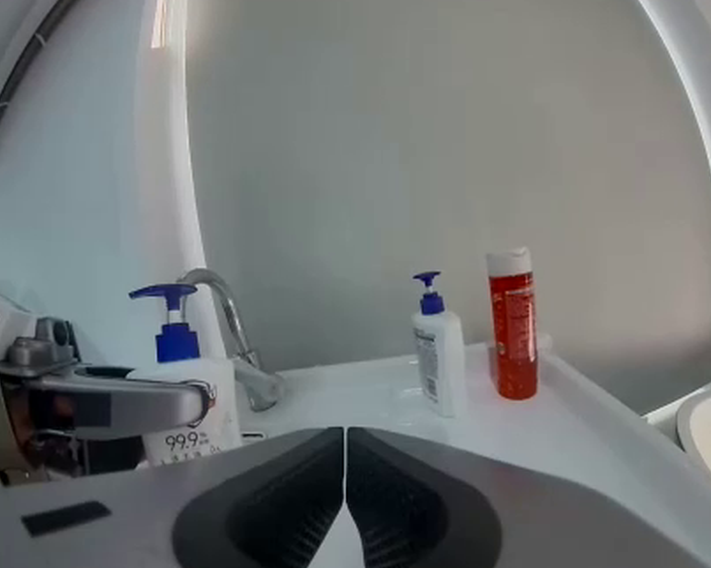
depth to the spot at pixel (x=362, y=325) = 0.61 meters
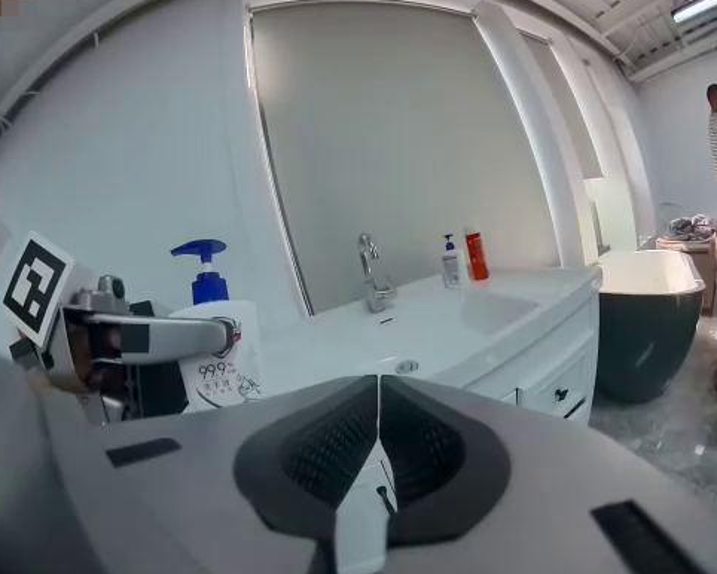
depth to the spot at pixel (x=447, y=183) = 0.96 meters
